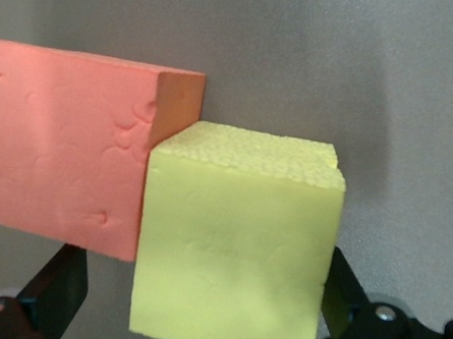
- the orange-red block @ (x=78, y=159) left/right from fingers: left by 3.7 centimeters
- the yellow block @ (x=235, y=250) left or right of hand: right
